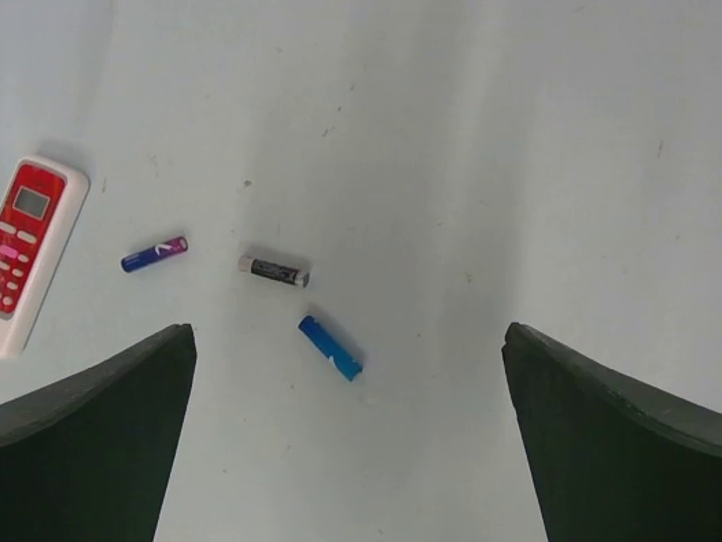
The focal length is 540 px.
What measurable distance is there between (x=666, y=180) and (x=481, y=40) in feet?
0.408

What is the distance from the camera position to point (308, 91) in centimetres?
32.5

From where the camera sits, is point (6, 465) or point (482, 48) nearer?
point (6, 465)

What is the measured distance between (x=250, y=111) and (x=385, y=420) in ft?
0.664

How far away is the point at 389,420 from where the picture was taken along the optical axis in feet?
0.944

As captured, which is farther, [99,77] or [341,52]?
[99,77]

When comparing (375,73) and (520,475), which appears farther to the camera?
(375,73)

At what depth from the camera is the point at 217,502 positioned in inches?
12.06

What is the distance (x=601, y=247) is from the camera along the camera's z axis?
273mm

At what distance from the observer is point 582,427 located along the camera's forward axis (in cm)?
10.0

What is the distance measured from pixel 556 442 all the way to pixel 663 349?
0.591ft

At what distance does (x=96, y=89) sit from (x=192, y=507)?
11.08 inches

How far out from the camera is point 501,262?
11.17 inches

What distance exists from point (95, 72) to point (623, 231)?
0.351 m

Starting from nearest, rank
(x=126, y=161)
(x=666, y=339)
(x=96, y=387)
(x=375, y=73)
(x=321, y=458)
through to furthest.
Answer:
(x=96, y=387) < (x=666, y=339) < (x=321, y=458) < (x=375, y=73) < (x=126, y=161)

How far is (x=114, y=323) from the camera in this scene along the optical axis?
338mm

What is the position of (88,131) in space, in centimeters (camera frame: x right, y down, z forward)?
(-18.6, -9.6, 36.2)

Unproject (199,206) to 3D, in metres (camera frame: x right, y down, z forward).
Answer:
(-0.101, -0.040, 0.333)

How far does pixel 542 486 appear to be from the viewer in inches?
4.78

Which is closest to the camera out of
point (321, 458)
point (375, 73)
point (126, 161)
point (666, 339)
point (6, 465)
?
point (6, 465)

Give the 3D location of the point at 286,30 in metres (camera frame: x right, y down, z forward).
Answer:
(-0.047, -0.150, 0.335)

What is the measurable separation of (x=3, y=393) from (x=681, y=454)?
0.403 meters

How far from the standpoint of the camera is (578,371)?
0.106 m
